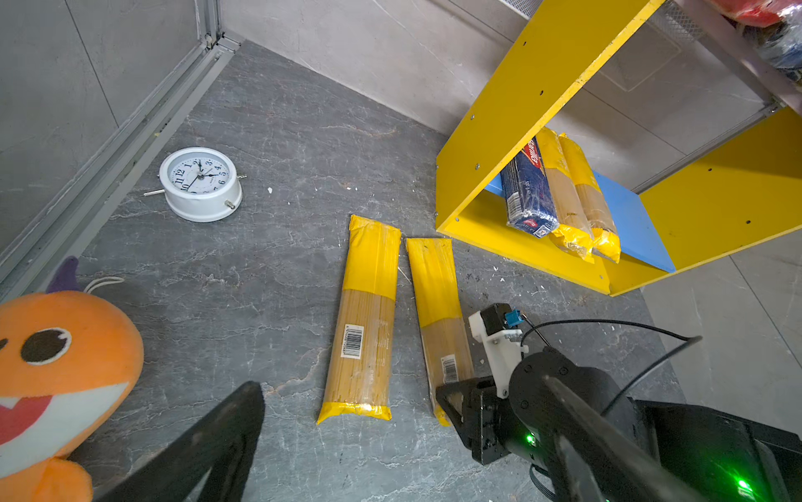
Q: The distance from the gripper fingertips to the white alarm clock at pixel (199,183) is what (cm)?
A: 38.7 cm.
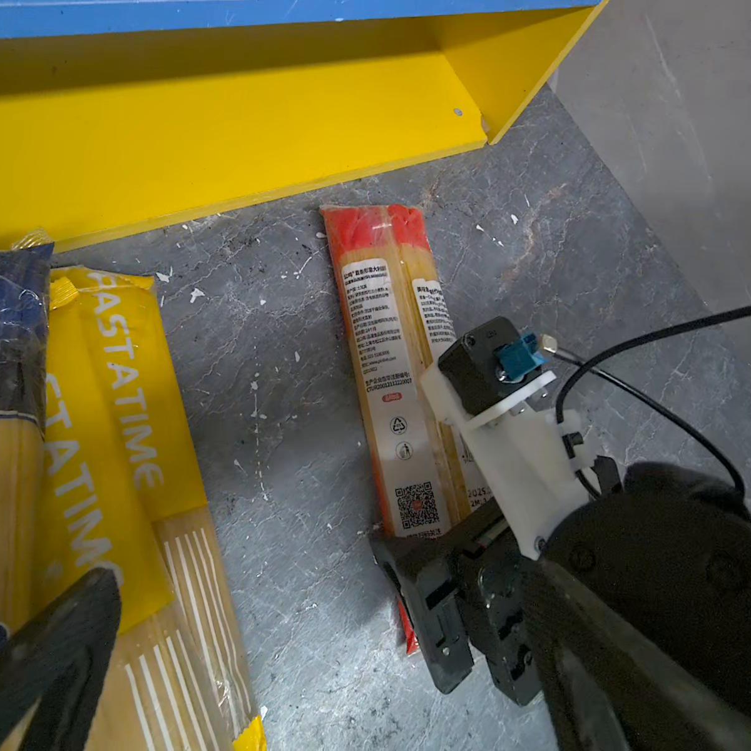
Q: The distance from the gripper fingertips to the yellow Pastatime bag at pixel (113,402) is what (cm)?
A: 16.9 cm.
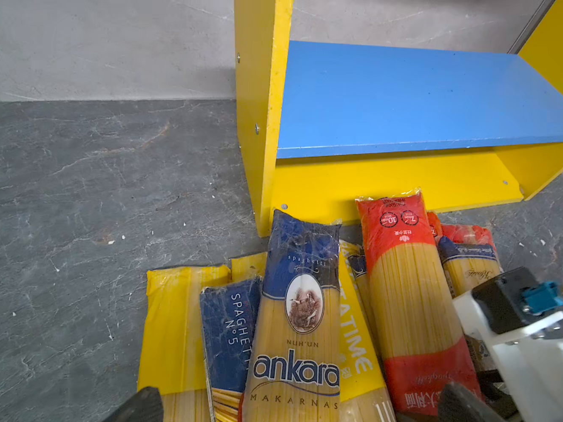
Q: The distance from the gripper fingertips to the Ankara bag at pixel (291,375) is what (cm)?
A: 15.0 cm.
